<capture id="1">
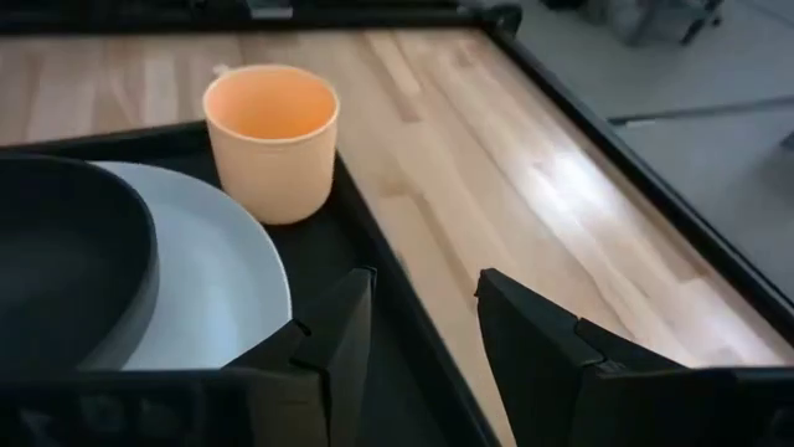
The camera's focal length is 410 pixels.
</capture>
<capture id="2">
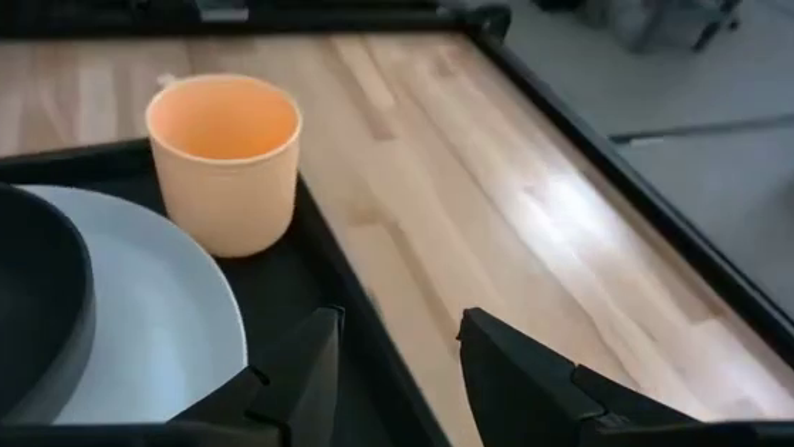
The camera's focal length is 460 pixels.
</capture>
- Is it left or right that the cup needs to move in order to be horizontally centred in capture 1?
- right
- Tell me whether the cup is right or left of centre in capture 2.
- left
